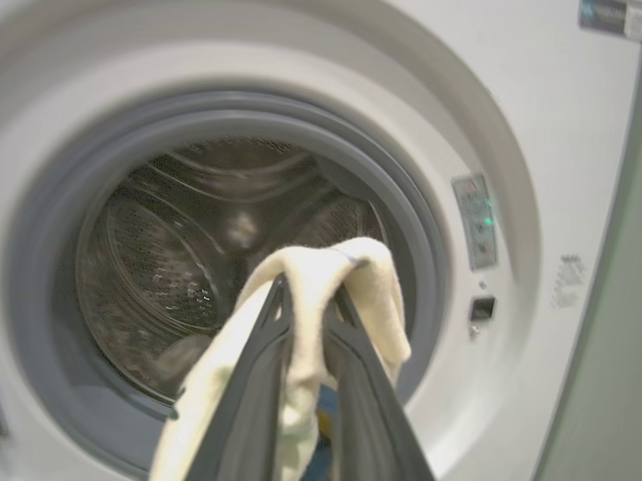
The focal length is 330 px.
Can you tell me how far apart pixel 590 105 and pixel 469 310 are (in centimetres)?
17.6

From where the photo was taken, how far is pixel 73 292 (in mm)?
249

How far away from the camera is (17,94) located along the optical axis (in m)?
0.180

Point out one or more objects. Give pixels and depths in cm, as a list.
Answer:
- grey drum seal [418, 220]: 24.3 cm
- washing machine [552, 134]: 22.7 cm

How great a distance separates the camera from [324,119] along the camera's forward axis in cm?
21.2

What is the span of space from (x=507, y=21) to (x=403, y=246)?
0.167 m

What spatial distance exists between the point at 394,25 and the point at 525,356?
0.272 metres

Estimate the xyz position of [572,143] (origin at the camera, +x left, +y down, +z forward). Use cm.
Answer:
(-17.9, -6.9, 23.2)

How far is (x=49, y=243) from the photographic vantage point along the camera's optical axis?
0.208 m

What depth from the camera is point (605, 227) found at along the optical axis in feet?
0.839

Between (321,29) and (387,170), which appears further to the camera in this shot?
(387,170)

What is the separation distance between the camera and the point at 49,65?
7.06 inches

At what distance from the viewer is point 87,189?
0.673 ft

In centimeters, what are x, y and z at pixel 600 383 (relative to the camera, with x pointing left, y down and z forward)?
(-26.1, 13.4, 30.4)

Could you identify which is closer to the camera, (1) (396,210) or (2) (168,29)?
(2) (168,29)

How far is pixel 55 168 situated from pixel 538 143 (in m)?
0.322

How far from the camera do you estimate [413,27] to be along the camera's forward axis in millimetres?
197

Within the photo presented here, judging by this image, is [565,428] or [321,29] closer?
[321,29]
